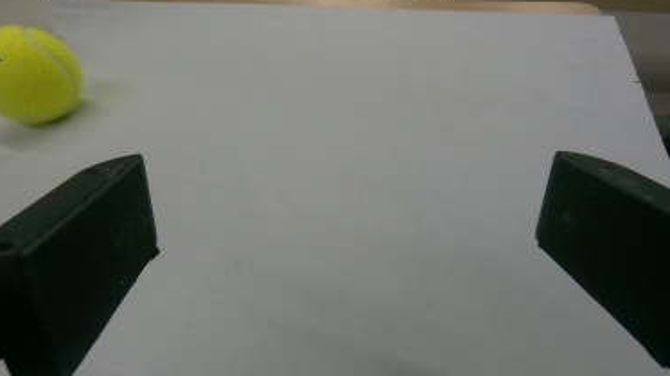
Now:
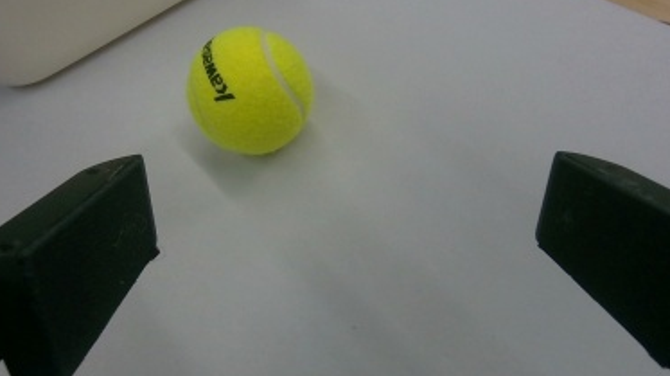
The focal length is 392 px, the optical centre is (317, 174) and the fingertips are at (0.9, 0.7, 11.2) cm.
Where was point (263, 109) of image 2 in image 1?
[27, 65]
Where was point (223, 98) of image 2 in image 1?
out of view
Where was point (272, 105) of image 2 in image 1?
[34, 62]
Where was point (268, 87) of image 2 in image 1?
[28, 49]
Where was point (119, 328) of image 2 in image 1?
out of view
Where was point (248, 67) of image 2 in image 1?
[8, 38]
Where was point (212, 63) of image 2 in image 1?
out of view
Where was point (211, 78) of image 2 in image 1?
out of view
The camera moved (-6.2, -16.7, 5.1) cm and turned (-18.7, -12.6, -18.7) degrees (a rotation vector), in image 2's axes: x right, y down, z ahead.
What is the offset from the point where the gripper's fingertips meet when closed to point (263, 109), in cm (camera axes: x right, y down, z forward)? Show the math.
Same point in image 1: (27, 65)
Lens distortion: small
Corrected for the turn = (27, 65) rotated by (18.7, 12.6, 18.7) degrees = (174, -151)
Parallax in y = -151 - 109 = -260 px
Pixels from centre = -151 - 174 = -325 px
Depth = (focal length · move down - pixels from centre · move ahead) / parallax = (392 · (-16.7) - (-325) · 5.1) / (-260) = (-6546.4 - (-1657.5)) / (-260) = -4888.9 / (-260) = 18.8 cm
Right of the camera = (x - centre x) · depth / focal length = (263 - 317) · 18.8 / 392 = -2.6 cm
Down from the camera = (y - centre y) · depth / focal length = (109 - 174) · 18.8 / 392 = -3.1 cm
From the fingertips = (right, down, depth) - fingertips = (-2.6, -3.1, 18.8) - (0.9, 0.7, 11.2) = (-3.5, -3.8, 7.6) cm
If I closed now, would that point be between the fingertips? no
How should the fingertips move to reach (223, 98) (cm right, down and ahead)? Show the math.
Same point in image 1: out of view, so can't triangulate
Depth ≈ 18.3 cm
Right of the camera = (x - centre x) · depth / focal length = (223 - 317) · 18.3 / 392 = -4.4 cm
Down from the camera = (y - centre y) · depth / focal length = (98 - 174) · 18.3 / 392 = -3.5 cm
From the fingertips = (right, down, depth) - fingertips = (-4.4, -3.5, 18.3) - (0.9, 0.7, 11.2) = (-5.3, -4.2, 7.1) cm
If I closed now, would that point be between the fingertips? no
